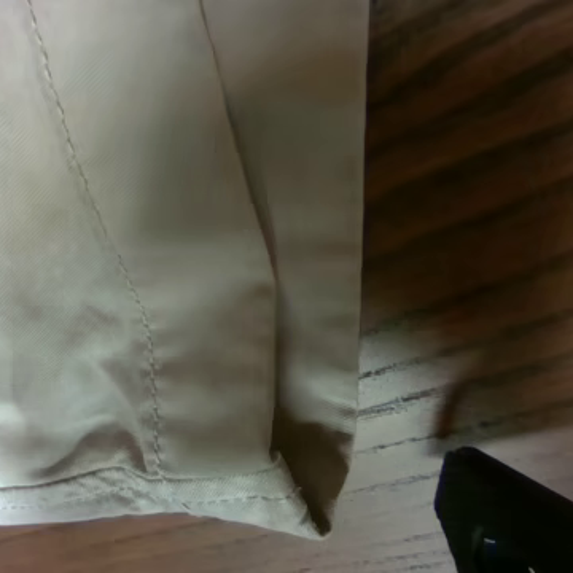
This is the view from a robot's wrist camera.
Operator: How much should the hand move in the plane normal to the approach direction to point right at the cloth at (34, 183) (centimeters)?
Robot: The in-plane displacement from the gripper axis to the cloth at (34, 183) amounts to 3.2 cm left and 4.9 cm up.
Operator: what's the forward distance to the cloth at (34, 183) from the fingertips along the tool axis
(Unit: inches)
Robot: Ignoring sideways offset, the cloth at (34, 183) is ahead of the fingertips along the approach axis by 0.8 in.
